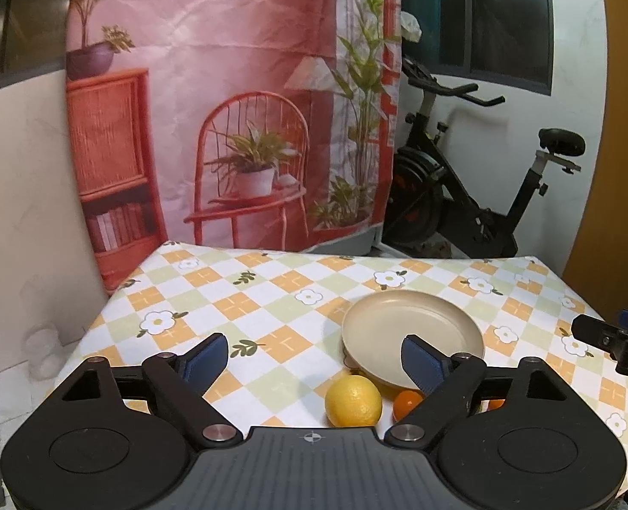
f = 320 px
Question: What's the depth of the spot at (x=503, y=104) in this frame?
Answer: 48.5 inches

Question: What's the depth of the spot at (x=486, y=152) in this frame?
Answer: 54.6 inches

Question: I want to know how far the spot at (x=186, y=64) is from the camera.
Answer: 26.7 inches

Question: Find the distance between the spot at (x=105, y=336) and the camera.
Answer: 15.2 inches

Question: I'd like the distance from the camera to the spot at (x=351, y=213).
Answer: 53.5 inches

